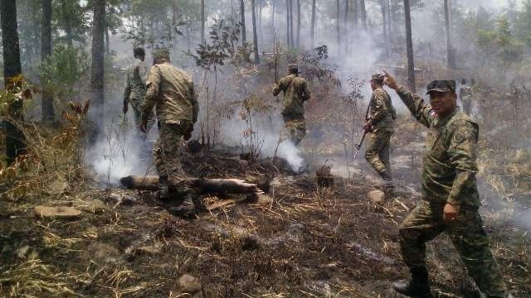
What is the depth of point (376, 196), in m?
5.586
